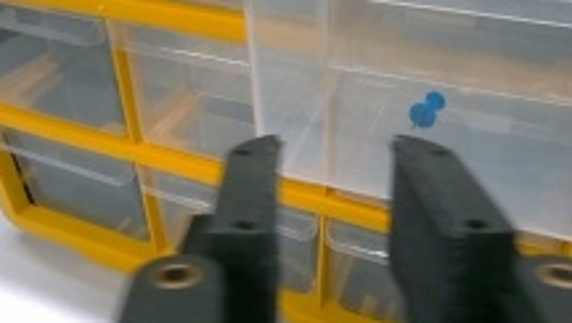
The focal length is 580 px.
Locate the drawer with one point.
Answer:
(523,30)

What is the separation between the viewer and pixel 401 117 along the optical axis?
15.5 cm

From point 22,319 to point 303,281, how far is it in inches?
7.65

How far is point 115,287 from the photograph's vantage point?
0.412 meters

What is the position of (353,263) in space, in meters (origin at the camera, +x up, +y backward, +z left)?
(-0.059, -0.337, -0.039)

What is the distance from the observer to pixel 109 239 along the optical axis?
16.34 inches

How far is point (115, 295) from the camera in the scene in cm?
40.6

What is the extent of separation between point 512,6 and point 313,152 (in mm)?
75

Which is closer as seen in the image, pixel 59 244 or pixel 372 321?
pixel 372 321

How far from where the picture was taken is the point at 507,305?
0.246ft

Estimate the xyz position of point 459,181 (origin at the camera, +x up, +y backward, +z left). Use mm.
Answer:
(-3, -88, -27)

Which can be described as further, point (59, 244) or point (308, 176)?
point (59, 244)

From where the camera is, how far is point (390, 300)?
345 millimetres

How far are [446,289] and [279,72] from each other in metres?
0.090

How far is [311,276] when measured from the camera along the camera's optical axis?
35.6cm

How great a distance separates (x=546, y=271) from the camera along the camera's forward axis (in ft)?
0.241

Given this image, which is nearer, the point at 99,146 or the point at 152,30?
the point at 152,30

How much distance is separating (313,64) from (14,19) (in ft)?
0.756
